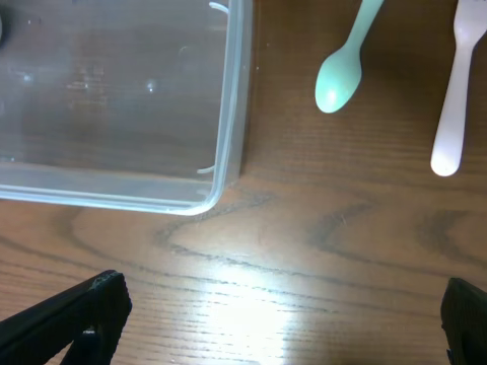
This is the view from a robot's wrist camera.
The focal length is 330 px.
Quick one: is the green spoon at <340, 71> leftward of the tool tip? Format: JSON
Answer: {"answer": false}
Which way must you shift to be aligned with the container at <103, 95>: left or right? Format: JSON
Answer: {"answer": "left"}
Relative to the claw's center line in the wrist camera, how far up or down is the container at <103, 95> in centimetres? Format: JSON Positive means down.
Answer: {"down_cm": -1.9}
